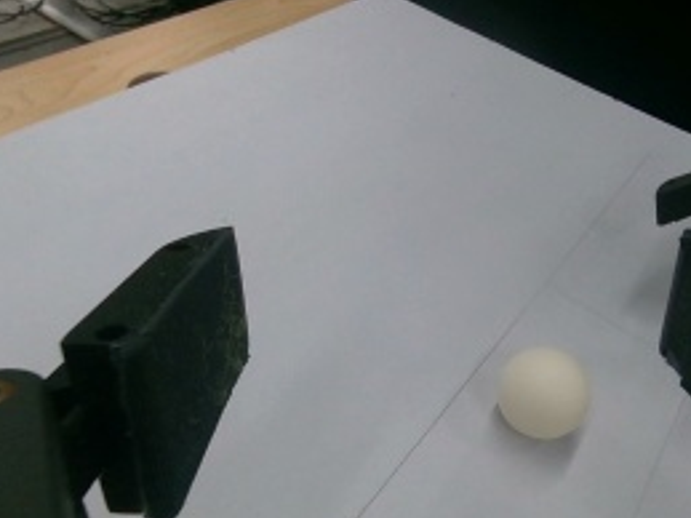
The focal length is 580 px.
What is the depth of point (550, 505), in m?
0.24
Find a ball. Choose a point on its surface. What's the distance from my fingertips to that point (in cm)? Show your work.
Where the fingertips would meet: pixel (444, 290), depth ~ 10.8 cm
Ball: pixel (542, 393), depth ~ 23.7 cm
Ahead = object depth - fingertip depth = 23.7 - 10.8 = 12.9 cm
Right of the fingertips ~ 4.6 cm
Down from the fingertips ~ 3.7 cm
Total distance = sqrt(ahead**2 + right**2 + down**2) = sqrt(12.9**2 + 4.6**2 + 3.7**2) = 14.2 cm
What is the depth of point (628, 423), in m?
0.28
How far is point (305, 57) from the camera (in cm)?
45.7
